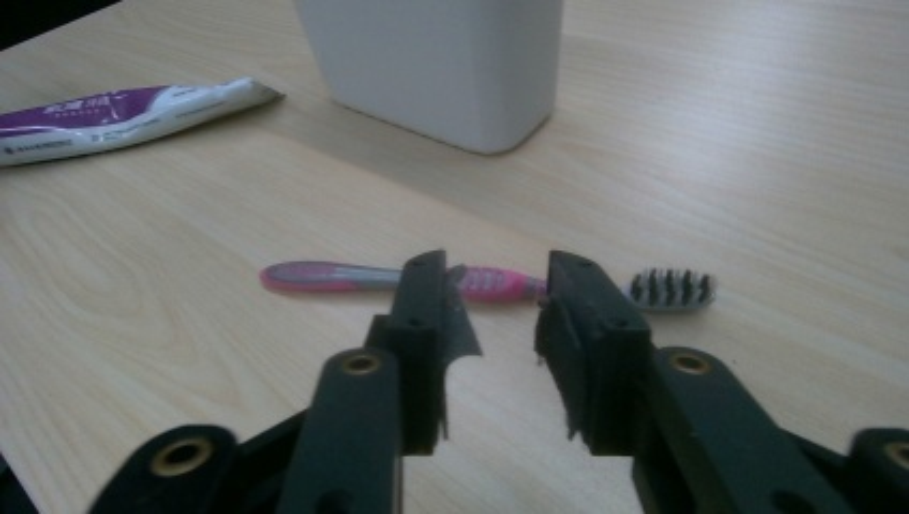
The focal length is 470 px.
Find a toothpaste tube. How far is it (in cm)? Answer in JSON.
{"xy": [112, 121], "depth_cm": 28.9}
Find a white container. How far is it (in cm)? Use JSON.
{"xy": [440, 65], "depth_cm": 21.8}
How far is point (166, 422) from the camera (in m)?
0.170
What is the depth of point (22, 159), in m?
0.292
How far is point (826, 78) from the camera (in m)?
0.265
